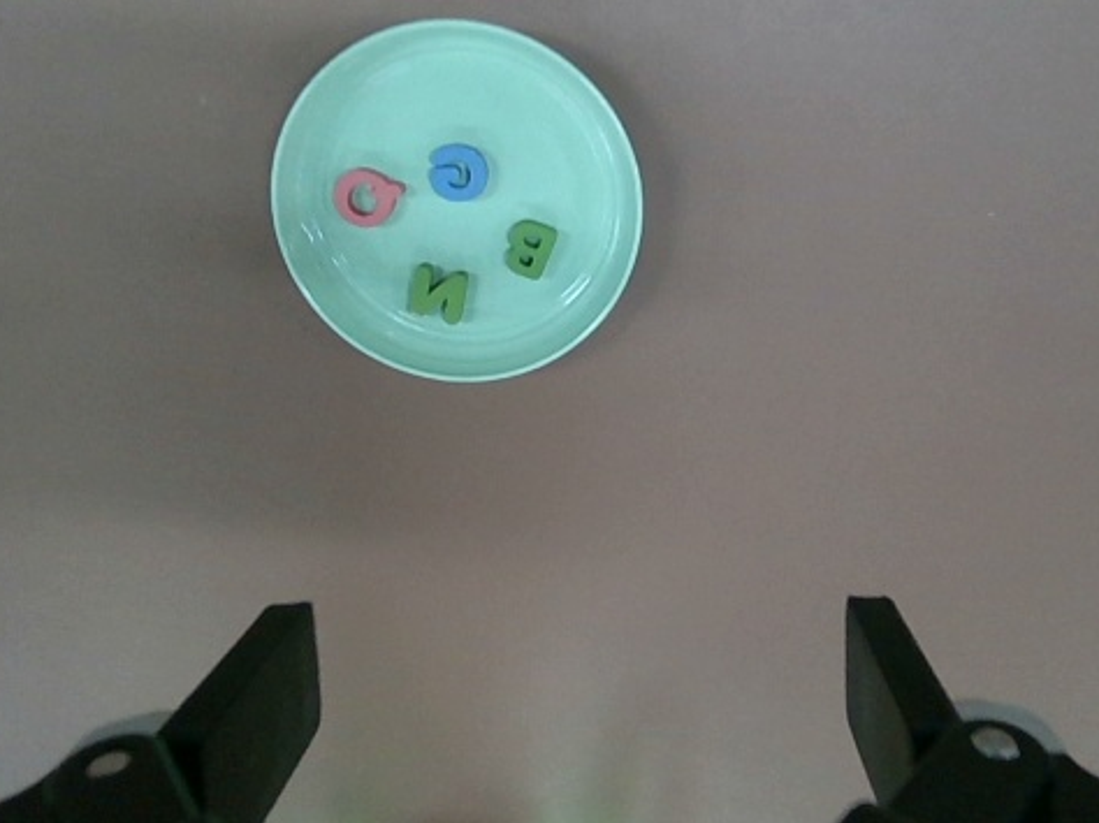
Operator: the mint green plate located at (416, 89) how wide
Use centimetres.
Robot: 19.7 cm.
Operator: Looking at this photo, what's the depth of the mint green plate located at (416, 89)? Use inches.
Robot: 18.9 in.
